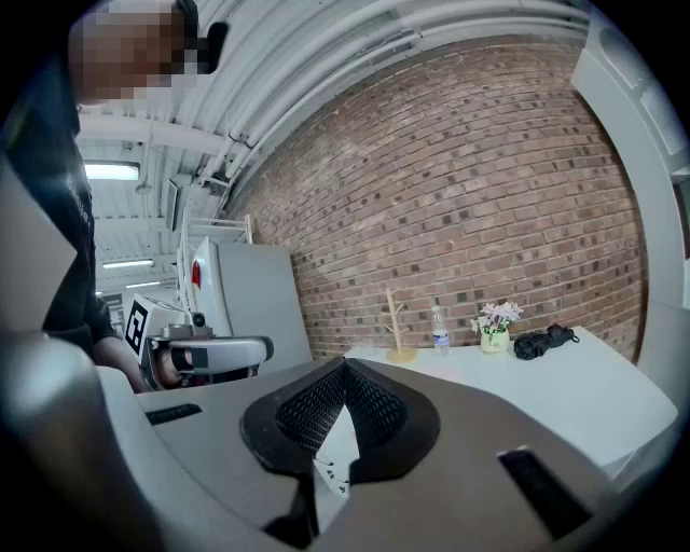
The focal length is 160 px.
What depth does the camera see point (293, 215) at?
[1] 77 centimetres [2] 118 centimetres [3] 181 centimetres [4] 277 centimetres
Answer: 2
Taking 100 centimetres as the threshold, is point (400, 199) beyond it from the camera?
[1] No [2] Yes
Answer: 1
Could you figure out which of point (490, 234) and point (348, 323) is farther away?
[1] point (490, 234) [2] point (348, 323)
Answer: 2
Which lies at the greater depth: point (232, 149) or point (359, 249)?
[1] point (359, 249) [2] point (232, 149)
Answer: 2
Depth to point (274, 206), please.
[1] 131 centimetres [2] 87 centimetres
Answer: 1
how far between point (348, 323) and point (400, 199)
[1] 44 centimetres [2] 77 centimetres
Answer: 2
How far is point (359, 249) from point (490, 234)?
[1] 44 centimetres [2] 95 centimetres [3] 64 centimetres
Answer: 3
